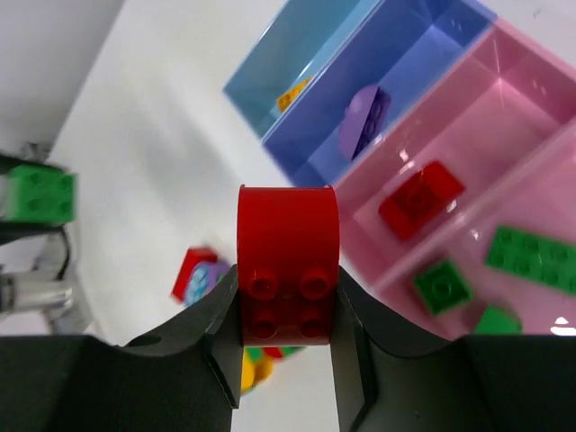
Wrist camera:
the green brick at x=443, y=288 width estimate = 3.3cm
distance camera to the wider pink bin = 26.3cm
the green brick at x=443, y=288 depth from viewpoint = 25.9cm
